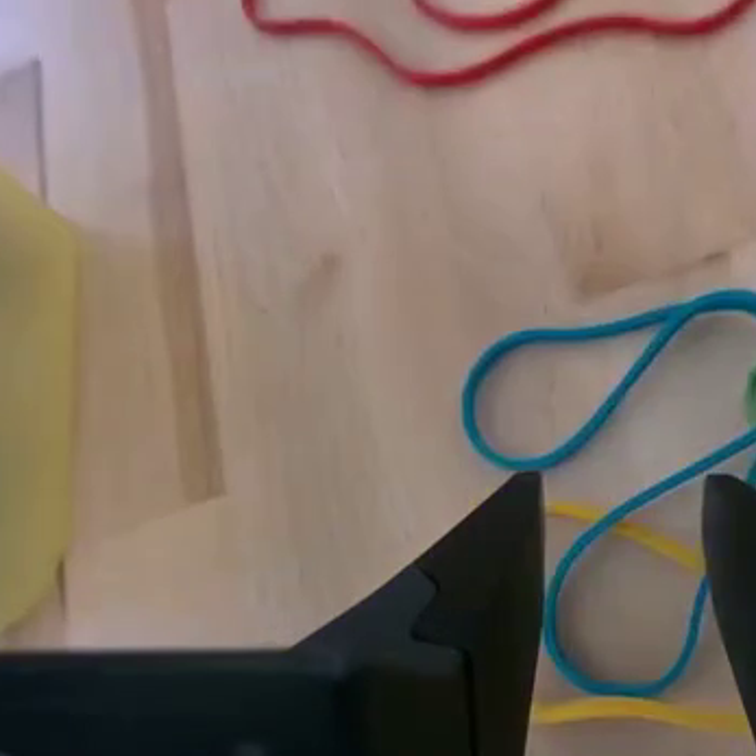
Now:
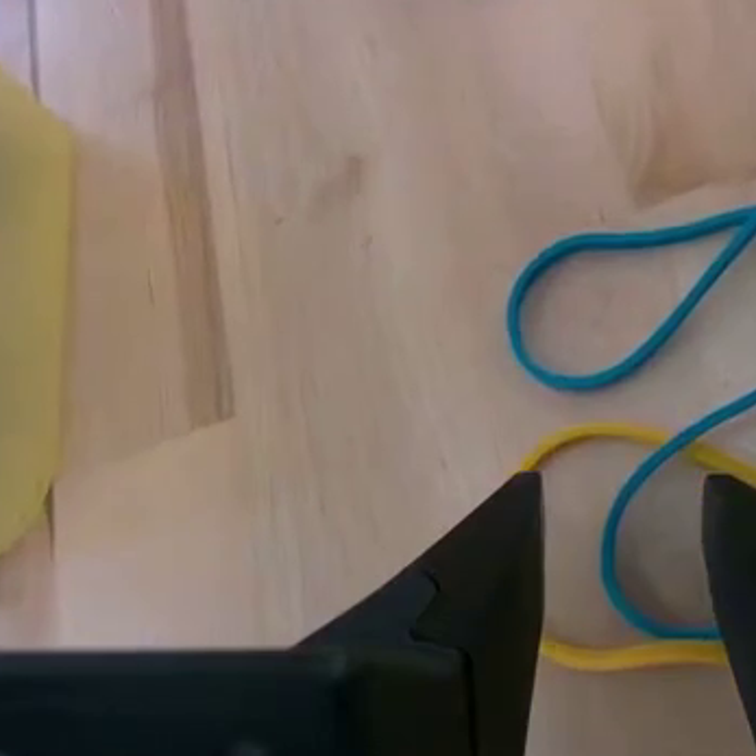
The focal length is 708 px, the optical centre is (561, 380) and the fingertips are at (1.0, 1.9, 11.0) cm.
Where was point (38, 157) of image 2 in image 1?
[46, 260]
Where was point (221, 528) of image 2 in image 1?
[213, 595]
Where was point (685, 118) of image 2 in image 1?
[619, 220]
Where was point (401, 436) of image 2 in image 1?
[371, 512]
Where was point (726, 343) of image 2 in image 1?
[652, 429]
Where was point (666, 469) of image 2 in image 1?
[599, 543]
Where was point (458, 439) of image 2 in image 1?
[419, 514]
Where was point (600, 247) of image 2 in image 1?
[547, 339]
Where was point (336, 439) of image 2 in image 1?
[314, 513]
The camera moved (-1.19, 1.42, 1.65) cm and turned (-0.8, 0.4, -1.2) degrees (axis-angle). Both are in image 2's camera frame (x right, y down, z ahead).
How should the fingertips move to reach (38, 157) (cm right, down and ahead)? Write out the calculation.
Same point in image 1: (46, 260)
Lens distortion: small
With the camera's turn undone = (46, 260) rotated by (0.8, -0.4, 1.2) degrees = (40, 238)
Parallax in y = 238 - 157 = 81 px
Pixels from centre = 238 - 380 = -142 px
Depth = (focal length × move down - pixels from centre × move ahead) / parallax = (708 × 1.42 - (-142) × 1.65) / 81 = (1005.36 - (-234.3)) / 81 = 1239.66 / 81 = 15.3 cm
Right of the camera ≈ -11.5 cm
Down from the camera ≈ -4.9 cm
Offset = (right, down, depth) - fingertips = (-11.5, -4.9, 15.3) - (1.0, 1.9, 11.0) = (-12.5, -6.8, 4.3) cm
Would the fingertips close on that exact spot? no
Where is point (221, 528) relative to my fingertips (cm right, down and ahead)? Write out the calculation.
Same point in image 1: (213, 595)
Lens distortion: small
With the camera's turn undone = (213, 595) rotated by (0.8, -0.4, 1.2) degrees = (204, 578)
Parallax in y = 578 - 528 = 50 px
Pixels from centre = 578 - 380 = 198 px
Depth = (focal length × move down - pixels from centre × move ahead) / parallax = (708 × 1.42 - 198 × 1.65) / 50 = (1005.36 - 326.7) / 50 = 678.66 / 50 = 13.6 cm
Right of the camera = (x - centre x) × depth / focal length = (221 - 561) × 13.6 / 708 = -6.5 cm
Down from the camera = (y - centre y) × depth / focal length = (528 - 380) × 13.6 / 708 = 2.8 cm
Offset = (right, down, depth) - fingertips = (-6.5, 2.8, 13.6) - (1.0, 1.9, 11.0) = (-7.5, 0.9, 2.6) cm
Would the fingertips close on that exact spot? no
